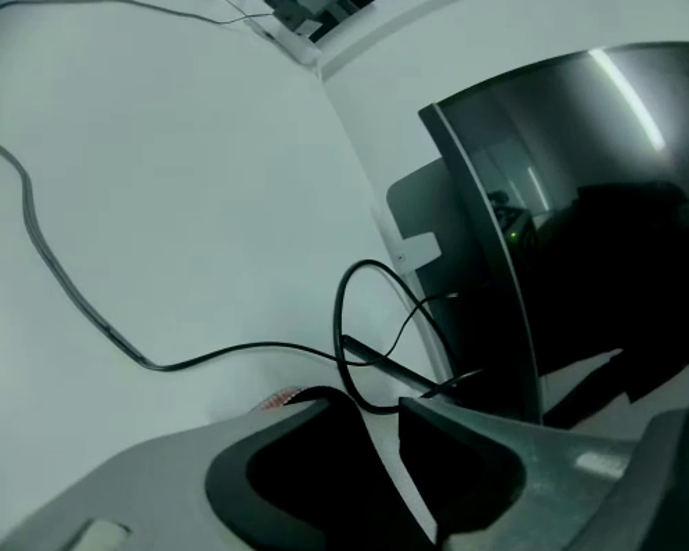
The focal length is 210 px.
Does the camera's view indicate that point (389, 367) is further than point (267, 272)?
Yes

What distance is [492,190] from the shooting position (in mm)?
125

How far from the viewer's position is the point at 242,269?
0.11 m

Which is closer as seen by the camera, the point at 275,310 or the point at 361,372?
the point at 275,310

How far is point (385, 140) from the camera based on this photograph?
0.988 ft

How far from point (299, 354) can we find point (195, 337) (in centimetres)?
5.5

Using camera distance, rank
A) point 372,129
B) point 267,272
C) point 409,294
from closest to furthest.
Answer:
point 267,272 < point 409,294 < point 372,129

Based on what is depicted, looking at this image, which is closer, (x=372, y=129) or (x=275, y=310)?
(x=275, y=310)

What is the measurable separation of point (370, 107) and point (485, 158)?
30.2cm

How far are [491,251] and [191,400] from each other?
0.631 feet

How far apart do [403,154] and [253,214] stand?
0.25 meters

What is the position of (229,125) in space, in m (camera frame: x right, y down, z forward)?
(-0.086, -0.111, 0.133)

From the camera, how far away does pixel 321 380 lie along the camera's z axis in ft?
0.38

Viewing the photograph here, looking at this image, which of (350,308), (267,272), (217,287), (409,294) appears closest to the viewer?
(217,287)

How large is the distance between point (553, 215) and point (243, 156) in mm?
220

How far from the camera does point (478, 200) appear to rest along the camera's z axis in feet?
0.43

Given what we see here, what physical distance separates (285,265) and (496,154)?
0.17 metres

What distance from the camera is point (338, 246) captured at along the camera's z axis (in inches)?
7.16

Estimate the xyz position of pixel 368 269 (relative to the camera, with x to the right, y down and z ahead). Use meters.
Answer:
(0.024, -0.006, 0.205)

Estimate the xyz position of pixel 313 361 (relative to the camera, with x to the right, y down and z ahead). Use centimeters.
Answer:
(-1.9, 5.0, 11.8)

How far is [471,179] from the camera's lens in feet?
0.42

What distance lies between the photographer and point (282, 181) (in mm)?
158

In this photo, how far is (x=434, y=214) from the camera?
236mm
